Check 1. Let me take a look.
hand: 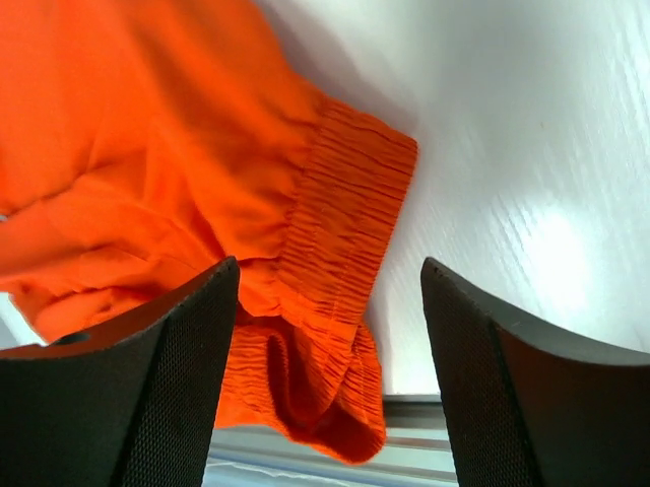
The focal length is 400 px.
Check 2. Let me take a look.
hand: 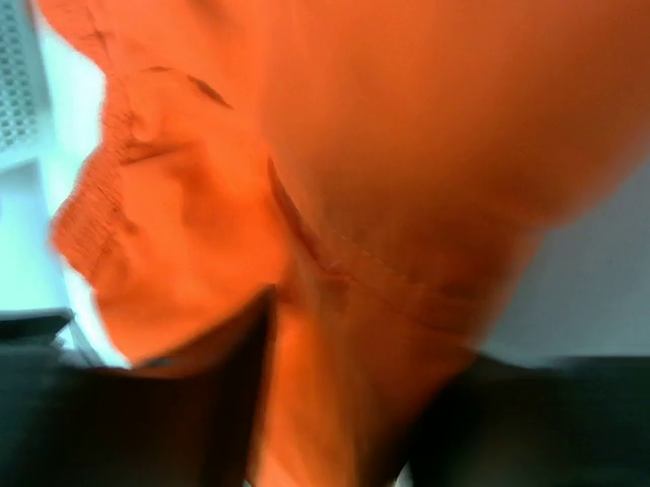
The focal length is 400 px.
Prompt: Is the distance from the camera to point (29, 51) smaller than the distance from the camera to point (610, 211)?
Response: no

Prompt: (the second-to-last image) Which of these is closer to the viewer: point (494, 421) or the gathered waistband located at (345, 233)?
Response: point (494, 421)

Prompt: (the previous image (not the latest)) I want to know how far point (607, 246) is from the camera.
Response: 18.3 cm

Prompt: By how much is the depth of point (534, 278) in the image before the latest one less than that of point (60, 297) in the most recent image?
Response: 53.1 cm

